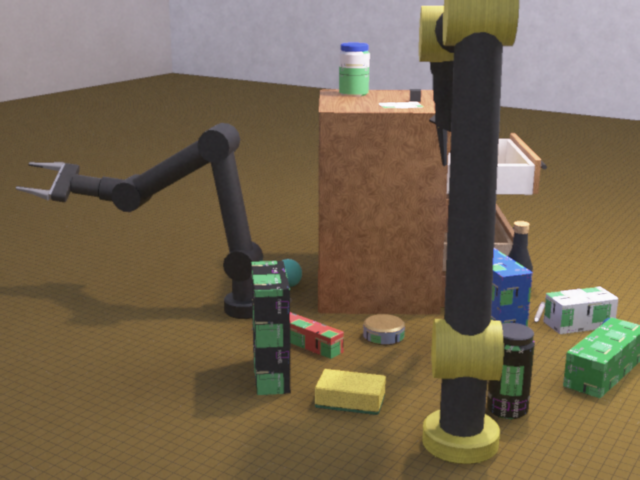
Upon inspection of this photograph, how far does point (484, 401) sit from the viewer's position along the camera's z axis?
4.503 feet

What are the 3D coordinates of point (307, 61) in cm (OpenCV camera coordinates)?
(-7.2, -102.7, 498.6)

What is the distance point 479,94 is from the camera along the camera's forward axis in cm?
127.3

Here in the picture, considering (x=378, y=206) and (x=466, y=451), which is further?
(x=378, y=206)

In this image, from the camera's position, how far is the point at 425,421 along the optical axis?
141.8cm

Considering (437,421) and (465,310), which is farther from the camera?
(437,421)

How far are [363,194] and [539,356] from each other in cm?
48.7

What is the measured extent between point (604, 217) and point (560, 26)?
185.2 cm

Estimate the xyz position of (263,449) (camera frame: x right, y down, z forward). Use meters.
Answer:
(-0.091, 0.338, 1.399)

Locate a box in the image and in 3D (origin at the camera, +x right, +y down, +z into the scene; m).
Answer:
[579, 309], at (0.543, 0.146, 1.815)

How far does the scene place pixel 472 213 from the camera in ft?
4.257

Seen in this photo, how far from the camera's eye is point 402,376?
1639 mm

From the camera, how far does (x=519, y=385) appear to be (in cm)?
146.6

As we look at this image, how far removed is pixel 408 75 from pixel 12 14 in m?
2.088

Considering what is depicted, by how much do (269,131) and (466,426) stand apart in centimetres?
259.4

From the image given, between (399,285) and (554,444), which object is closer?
(554,444)

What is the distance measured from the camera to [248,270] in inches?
72.90

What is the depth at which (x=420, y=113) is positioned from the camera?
177.4cm
